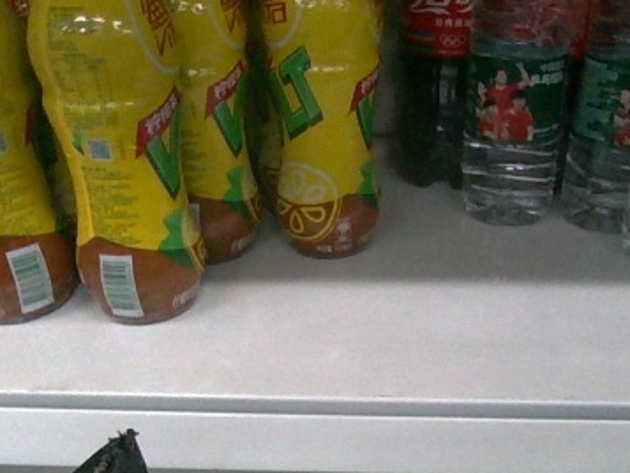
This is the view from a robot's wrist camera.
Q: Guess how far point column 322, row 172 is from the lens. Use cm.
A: 43.2 cm
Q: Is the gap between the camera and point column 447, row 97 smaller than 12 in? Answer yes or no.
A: No
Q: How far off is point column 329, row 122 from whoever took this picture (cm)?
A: 41.9 cm
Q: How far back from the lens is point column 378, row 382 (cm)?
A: 34.1 cm
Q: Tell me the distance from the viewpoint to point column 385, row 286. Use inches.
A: 16.8 in
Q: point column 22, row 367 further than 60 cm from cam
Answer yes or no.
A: No
